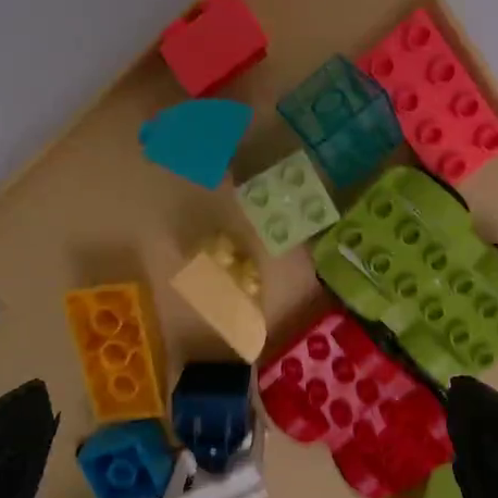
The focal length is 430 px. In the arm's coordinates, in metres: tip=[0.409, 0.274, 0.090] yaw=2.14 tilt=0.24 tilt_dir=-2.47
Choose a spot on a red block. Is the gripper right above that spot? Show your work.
Red block: pixel (212, 41)
Going straight down, the gripper lands at: (255, 288)
Gap right in the image ≈ -0.014 m
Gap up in the image ≈ 0.092 m
Image right, in the arm's axes = (cos(yaw), sin(yaw)) = (cos(2.14), sin(2.14)) = (-0.539, 0.842)
Image up, in the arm's axes = (-sin(yaw), cos(yaw)) = (-0.842, -0.539)
Move = gap right * image right + gap up * image up = -0.014 * (-0.539, 0.842) + 0.092 * (-0.842, -0.539) = (-0.070, -0.061) m
New position = tip + move = (0.409, 0.274) + (-0.070, -0.061) = (0.339, 0.213) m
Distance to move = sqrt((-0.070)^2 + (-0.061)^2) = 0.093 m
Lined up (within 0.02 m)? 0.093 >= 0.02, so no
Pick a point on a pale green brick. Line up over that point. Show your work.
Pale green brick: pixel (288, 201)
Going straight down, the gripper lands at: (255, 288)
Gap right in the image ≈ 0.014 m
Gap up in the image ≈ 0.035 m
Image right, in the arm's axes = (cos(yaw), sin(yaw)) = (cos(2.14), sin(2.14)) = (-0.539, 0.842)
Image up, in the arm's axes = (-sin(yaw), cos(yaw)) = (-0.842, -0.539)
Move = gap right * image right + gap up * image up = 0.014 * (-0.539, 0.842) + 0.035 * (-0.842, -0.539) = (-0.037, -0.007) m
New position = tip + move = (0.409, 0.274) + (-0.037, -0.007) = (0.372, 0.267) m
Distance to move = sqrt((-0.037)^2 + (-0.007)^2) = 0.038 m
Lined up to begin with (within 0.02 m)? 0.038 >= 0.02, so no
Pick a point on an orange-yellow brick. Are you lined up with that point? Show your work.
Orange-yellow brick: pixel (117, 352)
Going straight down, the gripper lands at: (255, 288)
Gap right in the image ≈ -0.061 m
Gap up in the image ≈ -0.032 m
Image right, in the arm's axes = (cos(yaw), sin(yaw)) = (cos(2.14), sin(2.14)) = (-0.539, 0.842)
Image up, in the arm's axes = (-sin(yaw), cos(yaw)) = (-0.842, -0.539)
Move = gap right * image right + gap up * image up = -0.061 * (-0.539, 0.842) + (-0.032) * (-0.842, -0.539) = (0.060, -0.034) m
New position = tip + move = (0.409, 0.274) + (0.060, -0.034) = (0.469, 0.240) m
Distance to move = sqrt(0.060^2 + (-0.034)^2) = 0.069 m
Lined up (within 0.02 m)? 0.069 >= 0.02, so no
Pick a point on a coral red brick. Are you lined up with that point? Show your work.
Coral red brick: pixel (435, 96)
Going straight down, the gripper lands at: (255, 288)
Gap right in the image ≈ 0.071 m
Gap up in the image ≈ 0.076 m
Image right, in the arm's axes = (cos(yaw), sin(yaw)) = (cos(2.14), sin(2.14)) = (-0.539, 0.842)
Image up, in the arm's axes = (-sin(yaw), cos(yaw)) = (-0.842, -0.539)
Move = gap right * image right + gap up * image up = 0.071 * (-0.539, 0.842) + 0.076 * (-0.842, -0.539) = (-0.102, 0.019) m
New position = tip + move = (0.409, 0.274) + (-0.102, 0.019) = (0.307, 0.293) m
Distance to move = sqrt((-0.102)^2 + 0.019^2) = 0.104 m
Lined up (within 0.02 m)? 0.104 >= 0.02, so no
